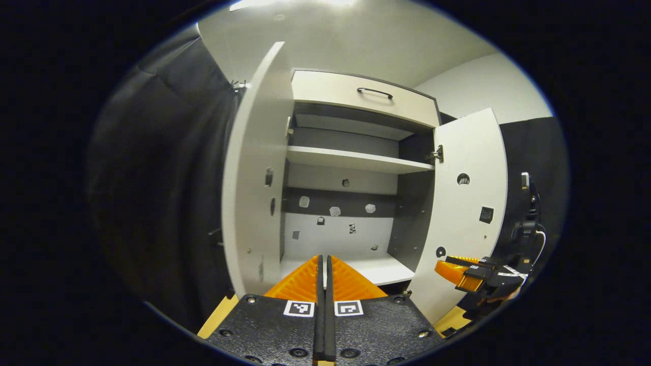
Prompt: Depth check: which is nearer the camera, the spot at pixel column 285, row 292 or the spot at pixel column 406, row 109?
[A] the spot at pixel column 285, row 292 [B] the spot at pixel column 406, row 109
Response: A

Prompt: Is the spot at pixel column 331, row 102 in excess of 800 millimeters from the lens?
[A] Yes [B] No
Response: B

Prompt: Who is nearer to the camera, the spot at pixel column 204, row 94 or the spot at pixel column 343, row 95?
[A] the spot at pixel column 343, row 95 [B] the spot at pixel column 204, row 94
Response: A

Prompt: For this image, determine the depth of the top drawer at column 363, row 96.
[A] 139 millimeters [B] 229 millimeters [C] 616 millimeters [D] 375 millimeters
Response: D

Prompt: Find the depth of the spot at pixel column 325, row 209.
[A] 1533 millimeters [B] 604 millimeters [C] 963 millimeters [D] 379 millimeters
Response: B

Prompt: Is the spot at pixel column 361, row 174 nearer than 800 millimeters to the camera or not?
[A] Yes [B] No
Response: A

